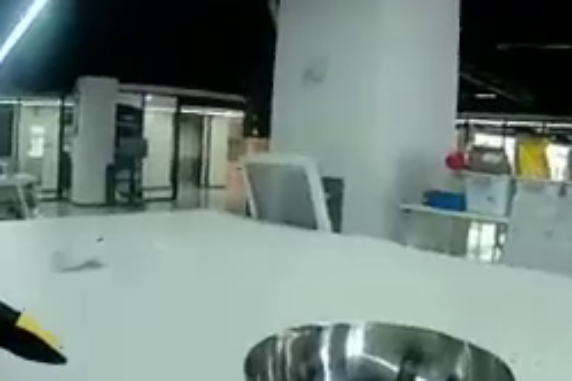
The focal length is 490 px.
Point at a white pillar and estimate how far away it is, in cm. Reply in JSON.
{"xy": [364, 99], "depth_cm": 319.6}
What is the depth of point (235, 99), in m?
6.237
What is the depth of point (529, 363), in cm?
55.6
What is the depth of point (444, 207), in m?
2.891
